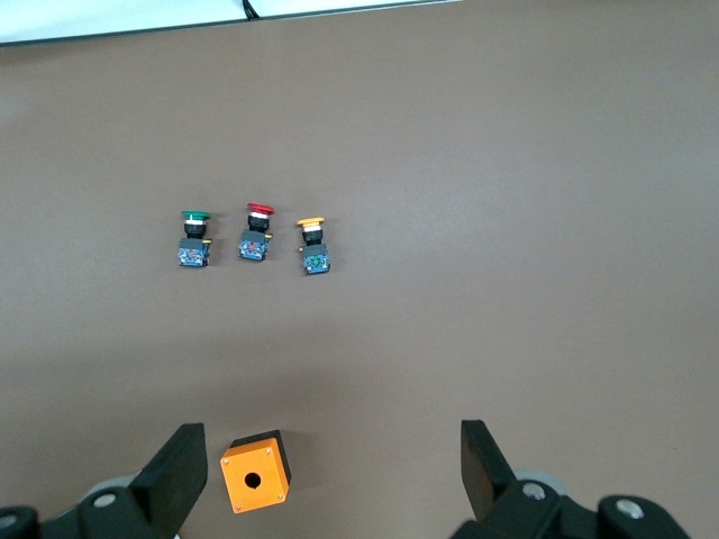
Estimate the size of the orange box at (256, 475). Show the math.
Physical size ≈ 9.6 cm
Edges: (247, 437), (264, 506)
Size in pixels = √((264 − 247)² + (506 − 437)²) = 71 px
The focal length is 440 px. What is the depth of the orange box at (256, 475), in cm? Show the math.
Depth = focal length × physical size ÷ size in pixels = 440 × 9.6 ÷ 71 = 59.5 cm
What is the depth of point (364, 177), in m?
0.636
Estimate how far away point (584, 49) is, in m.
0.632
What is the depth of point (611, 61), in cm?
63.3
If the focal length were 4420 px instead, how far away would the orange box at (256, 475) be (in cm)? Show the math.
Depth = focal length × physical size ÷ size in pixels = 4420 × 9.6 ÷ 71 = 597.6 cm
